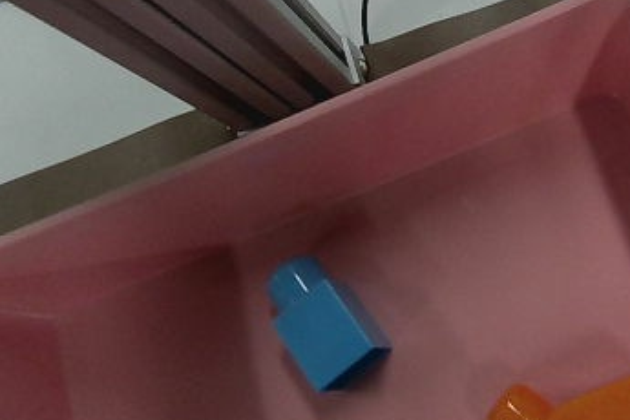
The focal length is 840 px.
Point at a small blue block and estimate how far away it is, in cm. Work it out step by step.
Position in the image: (333, 336)
Edge pixels: (284, 346), (353, 295)
Size in pixels = √((353 - 284)² + (346 - 295)²) = 86 px
Real size ≈ 3.7 cm
Distance from the camera = focal length · real size / size in pixels = 840 · 3.7 / 86 = 36.1 cm
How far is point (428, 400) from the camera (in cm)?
37.7
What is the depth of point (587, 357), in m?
0.368
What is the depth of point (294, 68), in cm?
36.0
